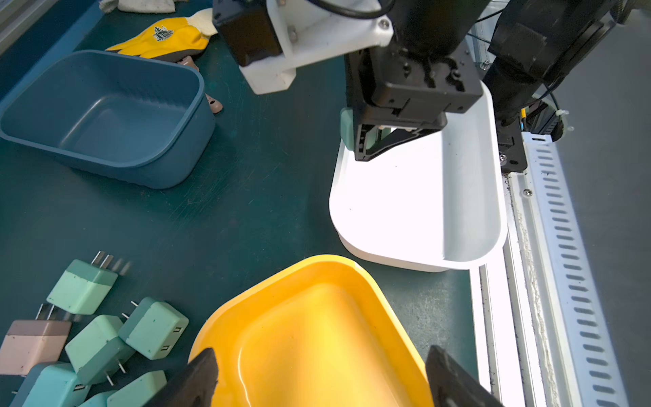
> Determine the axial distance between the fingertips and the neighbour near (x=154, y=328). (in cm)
8.6 centimeters
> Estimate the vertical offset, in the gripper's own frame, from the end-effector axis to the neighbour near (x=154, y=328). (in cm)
down: 9.7 centimeters
